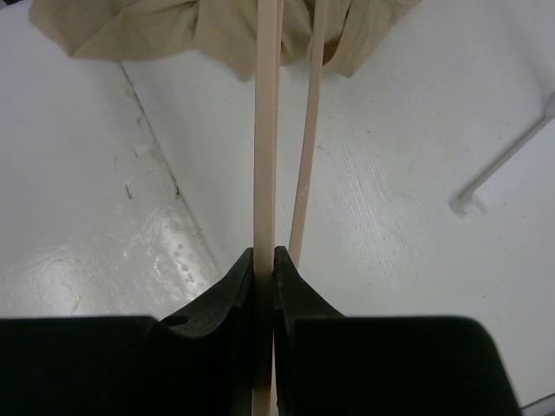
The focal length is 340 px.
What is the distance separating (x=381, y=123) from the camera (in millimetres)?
417

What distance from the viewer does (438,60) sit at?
16.22 inches

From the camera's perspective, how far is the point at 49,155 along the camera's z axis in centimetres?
39.7

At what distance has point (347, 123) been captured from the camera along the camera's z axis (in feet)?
1.360

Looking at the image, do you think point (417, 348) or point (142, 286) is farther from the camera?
point (142, 286)

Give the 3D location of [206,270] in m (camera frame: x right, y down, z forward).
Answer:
(-0.090, 0.075, 0.426)

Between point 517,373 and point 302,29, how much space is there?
532 mm

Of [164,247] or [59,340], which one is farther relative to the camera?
[164,247]

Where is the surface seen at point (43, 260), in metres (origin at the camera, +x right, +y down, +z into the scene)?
(-0.285, 0.061, 0.411)

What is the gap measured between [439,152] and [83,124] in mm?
429

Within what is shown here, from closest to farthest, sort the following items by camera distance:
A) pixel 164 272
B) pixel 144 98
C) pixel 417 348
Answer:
1. pixel 417 348
2. pixel 144 98
3. pixel 164 272

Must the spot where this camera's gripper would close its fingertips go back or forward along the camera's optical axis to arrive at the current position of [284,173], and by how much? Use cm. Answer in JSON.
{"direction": "forward", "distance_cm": 26.8}

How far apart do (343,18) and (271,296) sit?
36.0cm

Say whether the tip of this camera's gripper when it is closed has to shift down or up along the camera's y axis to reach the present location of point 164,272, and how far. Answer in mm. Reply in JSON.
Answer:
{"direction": "down", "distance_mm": 58}

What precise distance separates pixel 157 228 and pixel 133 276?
6.9 centimetres

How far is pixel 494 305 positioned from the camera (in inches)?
17.97

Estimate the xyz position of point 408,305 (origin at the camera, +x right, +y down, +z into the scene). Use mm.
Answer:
(171, 125, 449)

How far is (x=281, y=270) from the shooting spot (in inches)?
4.38

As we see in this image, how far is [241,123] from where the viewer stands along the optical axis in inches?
16.02

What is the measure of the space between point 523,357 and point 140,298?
1.713 feet

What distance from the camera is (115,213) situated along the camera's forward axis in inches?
16.13

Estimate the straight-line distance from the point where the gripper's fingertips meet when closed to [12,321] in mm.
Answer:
118

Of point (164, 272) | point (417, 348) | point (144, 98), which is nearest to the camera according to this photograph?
point (417, 348)

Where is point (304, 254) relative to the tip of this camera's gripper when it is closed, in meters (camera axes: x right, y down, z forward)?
(0.037, 0.036, 0.283)

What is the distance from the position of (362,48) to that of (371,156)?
0.124 m

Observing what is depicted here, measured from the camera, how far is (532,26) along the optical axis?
414 mm

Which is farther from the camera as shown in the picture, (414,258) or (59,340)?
(414,258)
